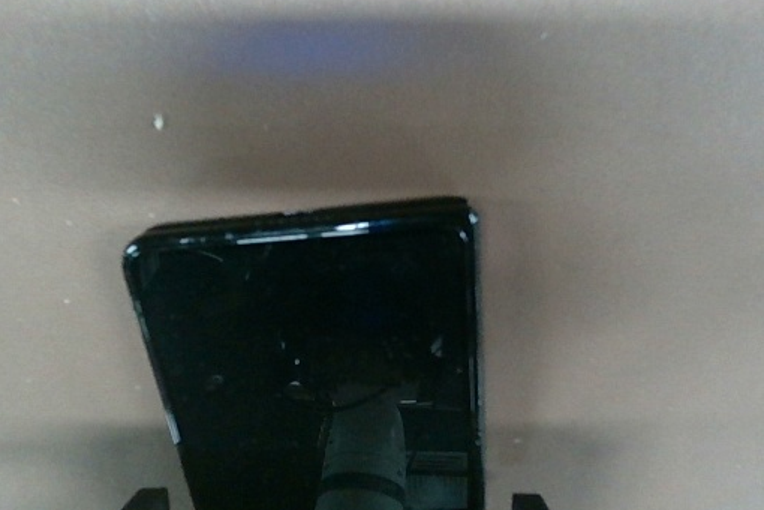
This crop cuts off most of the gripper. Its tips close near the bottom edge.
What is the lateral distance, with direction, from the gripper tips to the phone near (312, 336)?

0.4 cm to the left

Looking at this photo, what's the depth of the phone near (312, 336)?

12.0 cm

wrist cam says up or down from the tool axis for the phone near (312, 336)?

up

